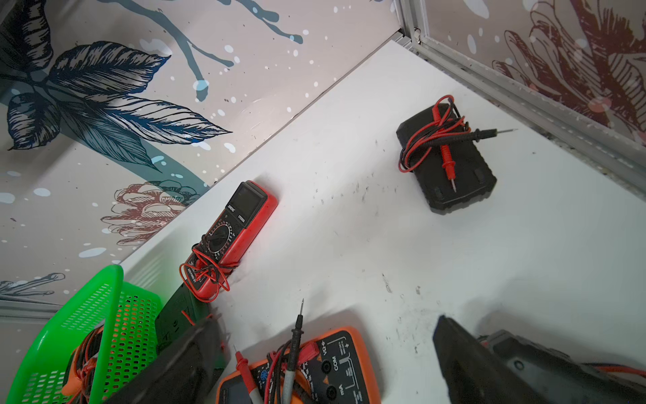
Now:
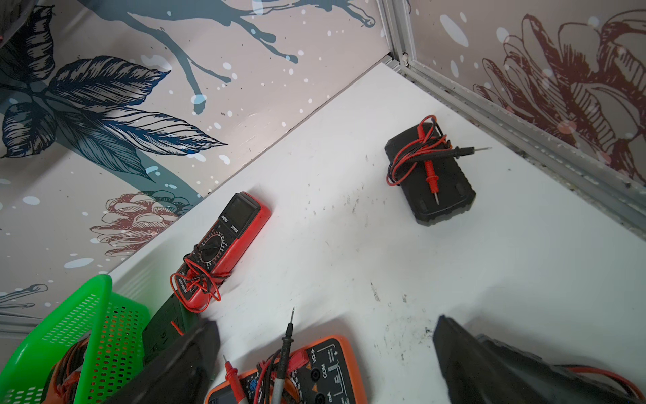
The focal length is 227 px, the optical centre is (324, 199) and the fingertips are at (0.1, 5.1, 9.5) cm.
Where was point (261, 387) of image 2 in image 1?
[272, 377]
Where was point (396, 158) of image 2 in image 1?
[409, 142]
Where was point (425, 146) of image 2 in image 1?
[441, 129]
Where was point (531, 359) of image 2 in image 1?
[556, 357]
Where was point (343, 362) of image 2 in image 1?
[354, 355]
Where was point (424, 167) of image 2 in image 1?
[439, 152]
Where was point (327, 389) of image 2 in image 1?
[338, 381]
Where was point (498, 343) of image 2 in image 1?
[522, 340]
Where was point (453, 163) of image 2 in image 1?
[472, 146]
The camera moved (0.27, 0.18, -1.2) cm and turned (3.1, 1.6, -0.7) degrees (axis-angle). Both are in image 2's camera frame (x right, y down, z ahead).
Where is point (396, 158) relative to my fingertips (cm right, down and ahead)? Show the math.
In image 1: (409, 142)
Lens distortion: small
Without the rotation = (409, 142) rotated by (-3.1, -1.6, 0.7) degrees = (401, 156)
Shift in x = 401 - 396 = 5 px, too small to triangulate
Estimated depth ≈ 28.0 cm
Right of the camera ≈ 8.9 cm
Down from the camera ≈ -4.8 cm
Offset = (right, down, depth) - fingertips = (8.9, -4.8, 28.0) - (0.1, 5.1, 9.5) = (8.8, -9.9, 18.5) cm
Between the fingers? no
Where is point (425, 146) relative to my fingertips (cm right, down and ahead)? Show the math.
In image 1: (441, 129)
Lens distortion: small
Without the rotation = (441, 129) rotated by (-3.1, -1.6, 0.7) degrees = (432, 144)
Shift in x = 432 - 425 = 7 px, too small to triangulate
Estimated depth ≈ 26.7 cm
Right of the camera ≈ 12.0 cm
Down from the camera ≈ -5.8 cm
Offset = (right, down, depth) - fingertips = (12.0, -5.8, 26.7) - (0.1, 5.1, 9.5) = (11.9, -10.9, 17.2) cm
Between the fingers? no
